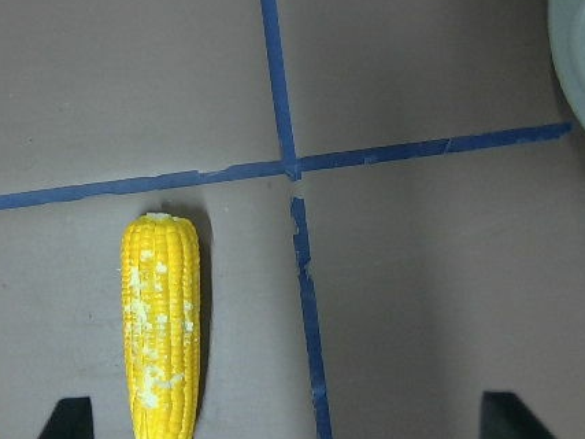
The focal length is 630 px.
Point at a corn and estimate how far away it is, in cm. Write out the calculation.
Location: (160, 242)
Opposite edges: (125, 352), (199, 352)
Size in the image = 199 - 125 = 74 px
Actual size ≈ 4.6 cm
Distance = focal length · actual size / size in the image = 630 · 4.6 / 74 = 39.2 cm
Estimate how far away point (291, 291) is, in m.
0.432
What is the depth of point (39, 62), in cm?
43.2
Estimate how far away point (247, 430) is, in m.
0.441
